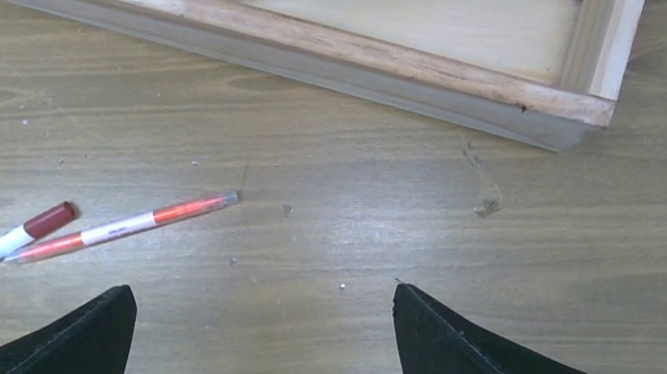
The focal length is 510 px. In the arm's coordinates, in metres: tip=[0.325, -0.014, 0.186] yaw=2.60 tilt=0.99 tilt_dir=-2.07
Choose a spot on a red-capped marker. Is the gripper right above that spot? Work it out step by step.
Red-capped marker: pixel (55, 218)
Going straight down, the gripper lands at: (291, 293)
Error right in the picture ≈ -0.151 m
Error up in the picture ≈ 0.051 m
Picture right, in the arm's axes = (cos(yaw), sin(yaw)) = (cos(2.60), sin(2.60)) = (-0.857, 0.516)
Picture up, in the arm's axes = (-sin(yaw), cos(yaw)) = (-0.516, -0.857)
Move = error right × picture right + error up × picture up = -0.151 × (-0.857, 0.516) + 0.051 × (-0.516, -0.857) = (0.103, -0.122) m
Goal = tip + move = (0.325, -0.014) + (0.103, -0.122) = (0.428, -0.136) m
Length of the move = √(0.103² + (-0.122)²) = 0.160 m
Lined up (within 0.02 m)? 0.160 ≥ 0.02, so no
